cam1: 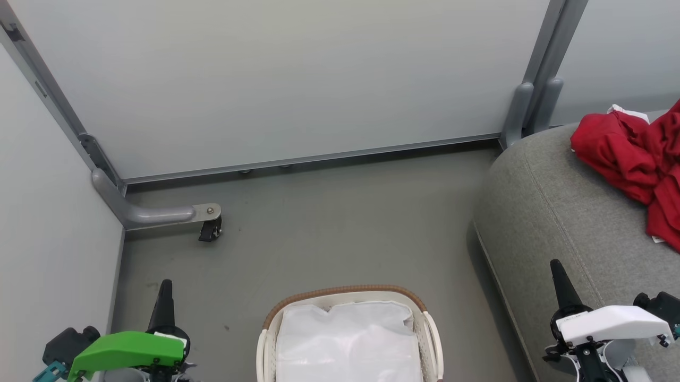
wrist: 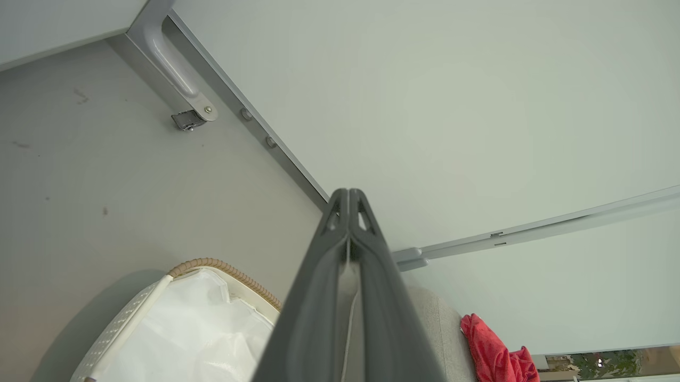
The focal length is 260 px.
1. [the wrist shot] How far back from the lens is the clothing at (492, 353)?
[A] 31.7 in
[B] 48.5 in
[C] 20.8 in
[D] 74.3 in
C
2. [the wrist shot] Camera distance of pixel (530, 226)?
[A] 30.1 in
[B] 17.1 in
A
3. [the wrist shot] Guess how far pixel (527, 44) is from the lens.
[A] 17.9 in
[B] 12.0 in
A
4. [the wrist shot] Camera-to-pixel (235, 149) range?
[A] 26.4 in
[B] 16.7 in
A
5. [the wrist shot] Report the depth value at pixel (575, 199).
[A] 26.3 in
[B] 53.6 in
A
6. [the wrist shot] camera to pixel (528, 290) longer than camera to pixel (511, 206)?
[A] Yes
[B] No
A
